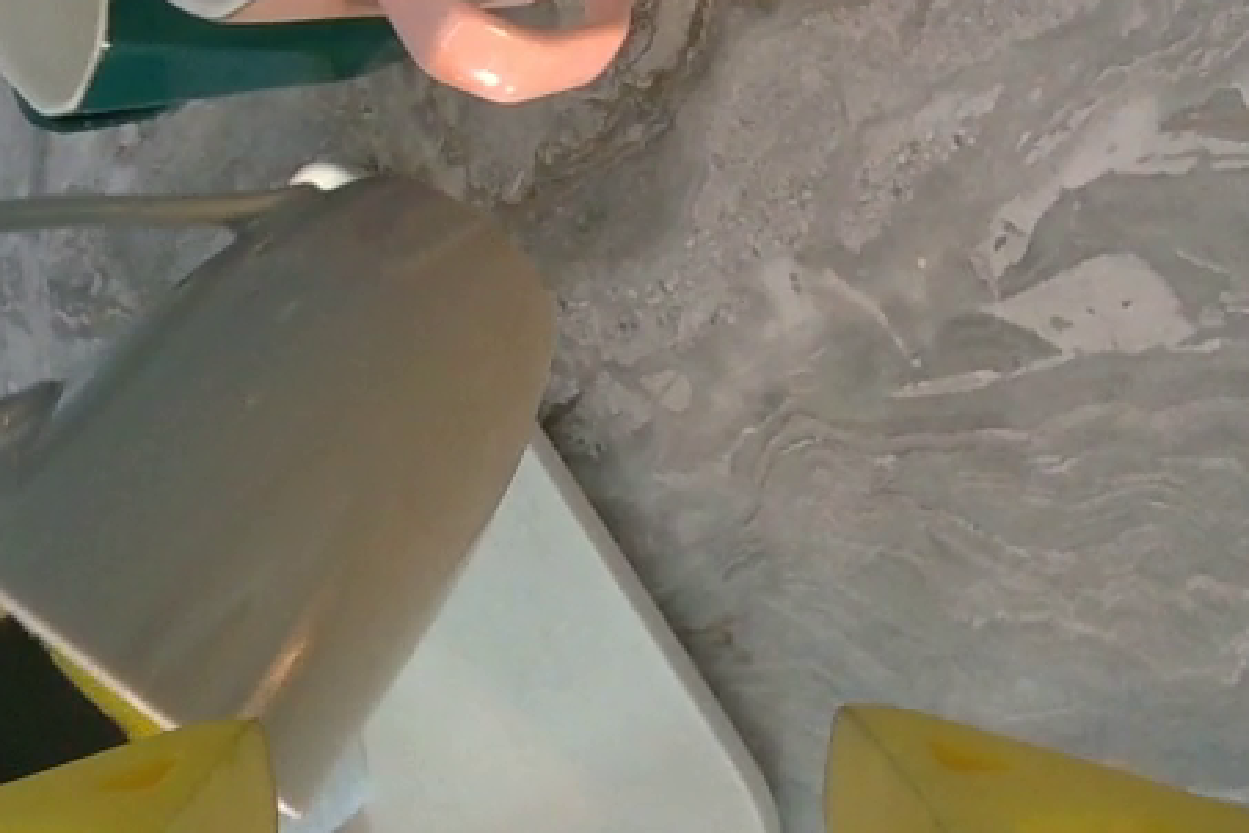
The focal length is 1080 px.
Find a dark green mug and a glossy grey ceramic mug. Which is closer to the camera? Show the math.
Dark green mug: pixel (89, 45), depth ≈ 24.2 cm
Glossy grey ceramic mug: pixel (238, 519), depth ≈ 16.7 cm
Comparison: 16.7 < 24.2
Closer: glossy grey ceramic mug
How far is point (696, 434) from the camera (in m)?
0.288
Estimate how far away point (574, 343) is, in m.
0.312
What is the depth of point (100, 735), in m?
0.194
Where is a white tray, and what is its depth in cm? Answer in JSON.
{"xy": [569, 823], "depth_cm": 35.7}
